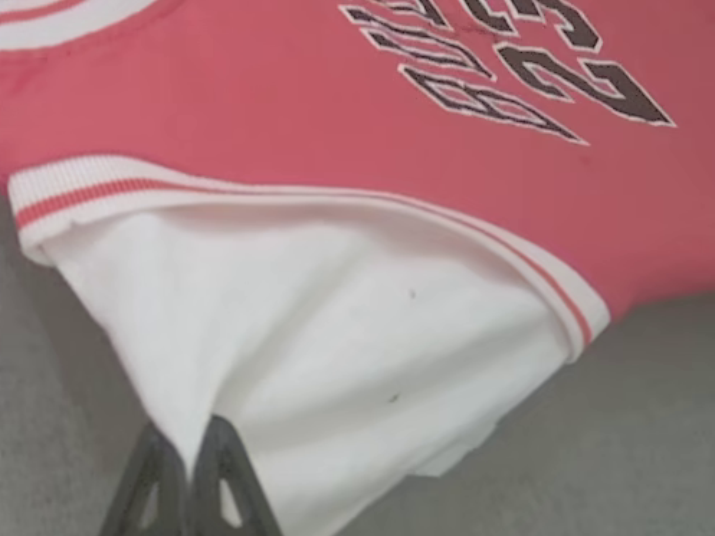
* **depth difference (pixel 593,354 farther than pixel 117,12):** 6.5 centimetres
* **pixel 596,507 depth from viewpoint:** 23.8 centimetres
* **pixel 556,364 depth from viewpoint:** 17.9 centimetres
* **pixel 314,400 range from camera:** 12.5 centimetres
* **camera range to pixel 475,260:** 17.2 centimetres
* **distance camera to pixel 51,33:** 18.3 centimetres
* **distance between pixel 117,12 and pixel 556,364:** 15.0 centimetres
